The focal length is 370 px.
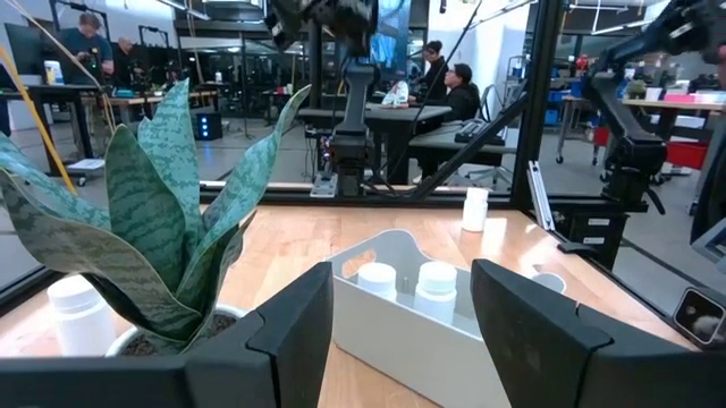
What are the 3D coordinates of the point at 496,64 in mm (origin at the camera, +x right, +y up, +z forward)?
(1539, 1700, 4315)

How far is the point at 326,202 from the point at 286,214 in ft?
0.322

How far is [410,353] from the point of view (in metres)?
0.297

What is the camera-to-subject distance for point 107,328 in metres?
0.336

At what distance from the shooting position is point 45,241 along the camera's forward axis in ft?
0.521

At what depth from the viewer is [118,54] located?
399.8 centimetres

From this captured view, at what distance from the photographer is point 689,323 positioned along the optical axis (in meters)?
0.383

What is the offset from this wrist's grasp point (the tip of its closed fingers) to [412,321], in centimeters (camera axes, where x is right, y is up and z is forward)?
(2.6, -6.9, 17.6)

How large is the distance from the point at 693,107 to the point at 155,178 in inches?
212.44

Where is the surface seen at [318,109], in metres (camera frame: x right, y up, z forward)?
(-0.183, 0.377, 1.403)

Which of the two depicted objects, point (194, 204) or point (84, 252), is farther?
point (194, 204)

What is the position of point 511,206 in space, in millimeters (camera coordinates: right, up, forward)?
(317, 2, 800)

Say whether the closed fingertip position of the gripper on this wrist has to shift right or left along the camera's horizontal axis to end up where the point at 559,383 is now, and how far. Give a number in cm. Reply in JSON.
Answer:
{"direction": "right", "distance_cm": 2.5}

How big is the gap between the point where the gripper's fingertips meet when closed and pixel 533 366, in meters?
0.045

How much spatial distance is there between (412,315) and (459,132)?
3.643 feet

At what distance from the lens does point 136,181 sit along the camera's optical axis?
0.187m

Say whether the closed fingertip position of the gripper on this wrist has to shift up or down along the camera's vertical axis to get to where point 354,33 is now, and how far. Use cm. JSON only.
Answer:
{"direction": "up", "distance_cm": 30.6}

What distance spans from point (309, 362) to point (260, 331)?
0.018 m

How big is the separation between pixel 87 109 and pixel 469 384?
15.039ft

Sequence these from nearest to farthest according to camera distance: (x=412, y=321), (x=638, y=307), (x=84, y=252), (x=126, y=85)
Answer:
(x=84, y=252)
(x=412, y=321)
(x=638, y=307)
(x=126, y=85)

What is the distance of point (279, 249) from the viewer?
571 millimetres

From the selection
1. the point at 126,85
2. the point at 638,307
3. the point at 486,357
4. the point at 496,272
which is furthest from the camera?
the point at 126,85

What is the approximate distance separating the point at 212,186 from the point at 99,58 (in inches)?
156.68

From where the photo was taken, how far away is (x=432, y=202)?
78.5cm

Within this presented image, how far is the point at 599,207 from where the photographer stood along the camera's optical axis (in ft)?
2.599

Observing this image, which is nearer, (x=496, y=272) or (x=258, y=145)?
(x=496, y=272)
